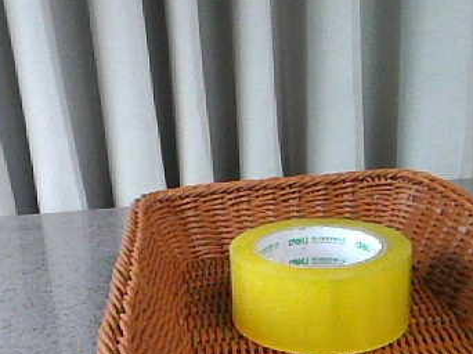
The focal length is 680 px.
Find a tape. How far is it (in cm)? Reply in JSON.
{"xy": [318, 284], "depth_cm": 37.6}
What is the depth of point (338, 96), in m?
0.750
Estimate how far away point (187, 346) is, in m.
0.416
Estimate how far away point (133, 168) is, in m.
0.781
